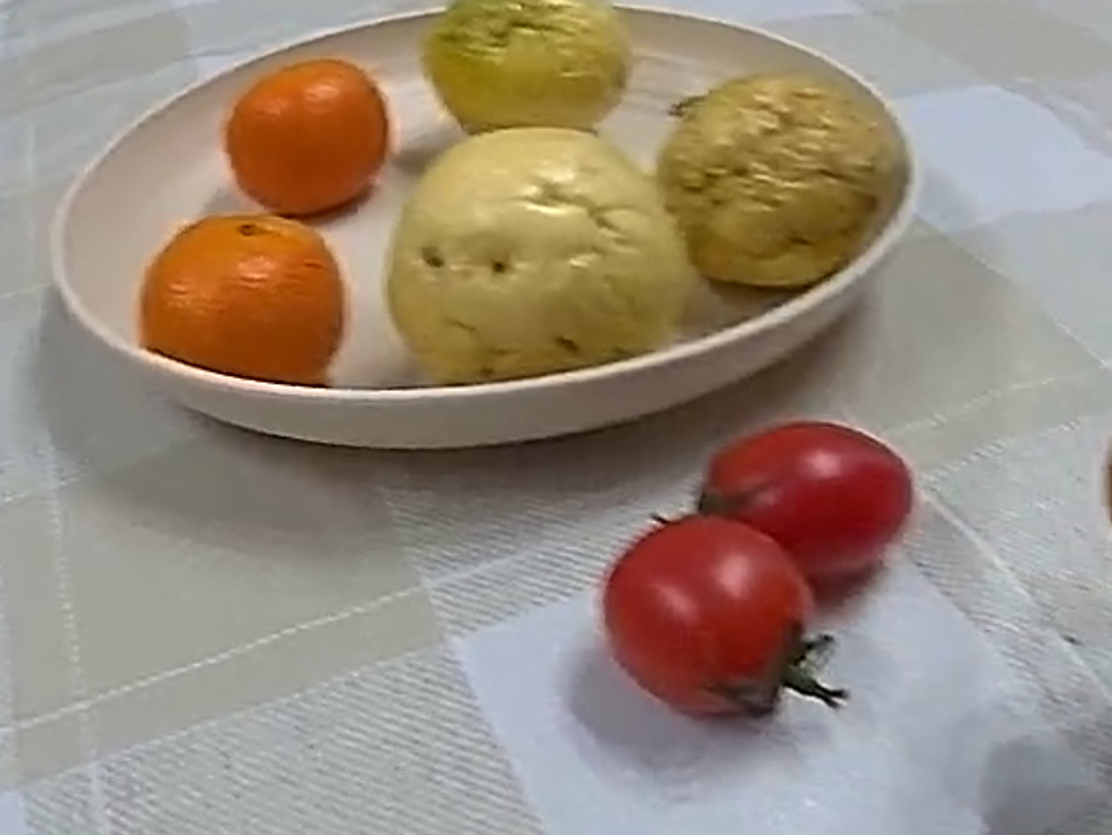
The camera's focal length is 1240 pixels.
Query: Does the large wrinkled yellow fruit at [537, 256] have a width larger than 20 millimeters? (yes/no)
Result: yes
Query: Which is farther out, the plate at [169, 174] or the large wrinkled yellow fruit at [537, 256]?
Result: the plate
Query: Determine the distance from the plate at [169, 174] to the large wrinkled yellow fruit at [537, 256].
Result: 15.6 centimeters
